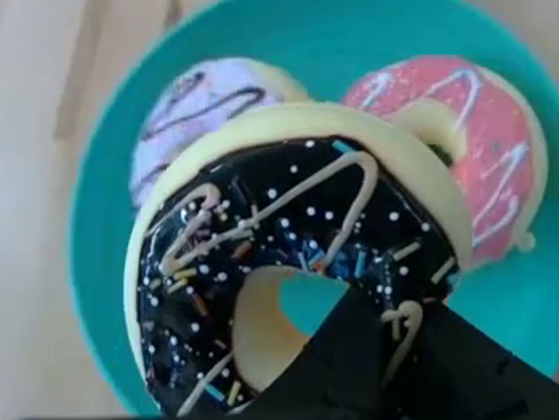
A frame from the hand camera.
1. nearer the camera? point column 458, row 16 or point column 225, row 367
point column 225, row 367
2. Which one is closer to the lens, point column 524, row 106 or point column 374, row 295, in this image?
point column 374, row 295
3. Depth to point column 410, row 311, please. (Unit: m) Number only.
0.087
4. Point column 510, row 380 — depth, in m? Number only.
0.064
5. What is the Euclidean distance between point column 524, row 106 and point column 458, row 16, in m? Number only.
0.047
